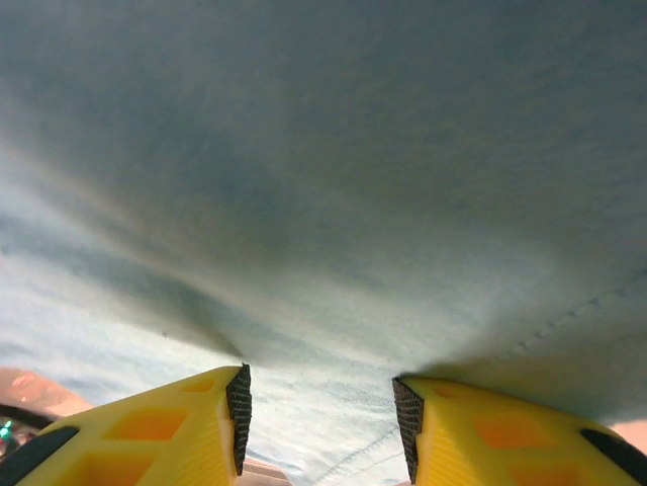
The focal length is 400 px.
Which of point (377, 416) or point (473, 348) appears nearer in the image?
point (473, 348)

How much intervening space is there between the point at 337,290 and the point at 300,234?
14mm

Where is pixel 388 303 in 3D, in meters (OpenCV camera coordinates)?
(0.012, 0.010, 0.069)

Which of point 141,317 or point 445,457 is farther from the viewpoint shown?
point 141,317

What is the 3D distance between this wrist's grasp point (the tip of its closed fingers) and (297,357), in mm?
10

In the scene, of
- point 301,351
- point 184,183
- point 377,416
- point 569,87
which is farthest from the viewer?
point 377,416

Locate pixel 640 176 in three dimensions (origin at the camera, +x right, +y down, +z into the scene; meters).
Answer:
(0.033, -0.007, 0.040)

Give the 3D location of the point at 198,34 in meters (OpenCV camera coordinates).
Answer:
(-0.013, -0.022, 0.042)

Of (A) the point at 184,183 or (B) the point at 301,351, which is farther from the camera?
(B) the point at 301,351

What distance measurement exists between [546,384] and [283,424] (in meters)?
0.102

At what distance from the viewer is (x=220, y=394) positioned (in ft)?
0.248

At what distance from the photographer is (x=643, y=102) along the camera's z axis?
3.6cm

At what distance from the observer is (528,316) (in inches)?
2.43

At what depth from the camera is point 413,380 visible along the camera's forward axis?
0.276 feet

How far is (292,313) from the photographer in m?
0.081

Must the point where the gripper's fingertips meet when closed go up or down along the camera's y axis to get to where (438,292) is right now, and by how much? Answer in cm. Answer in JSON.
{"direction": "up", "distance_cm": 2.6}

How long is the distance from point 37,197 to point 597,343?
4.09 inches

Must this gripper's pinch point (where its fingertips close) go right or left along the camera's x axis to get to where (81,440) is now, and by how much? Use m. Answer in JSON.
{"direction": "left", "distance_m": 0.038}

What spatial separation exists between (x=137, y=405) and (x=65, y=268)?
50 millimetres

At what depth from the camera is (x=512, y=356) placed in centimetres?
7.1

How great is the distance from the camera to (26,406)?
32.4 centimetres

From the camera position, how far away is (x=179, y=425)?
0.070m

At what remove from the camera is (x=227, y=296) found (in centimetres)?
8.4

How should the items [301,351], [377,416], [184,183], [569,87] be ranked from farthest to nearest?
[377,416] → [301,351] → [184,183] → [569,87]

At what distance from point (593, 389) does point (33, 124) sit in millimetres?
103

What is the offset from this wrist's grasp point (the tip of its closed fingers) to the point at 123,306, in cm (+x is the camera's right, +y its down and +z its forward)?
(-5.6, -1.6, 1.4)
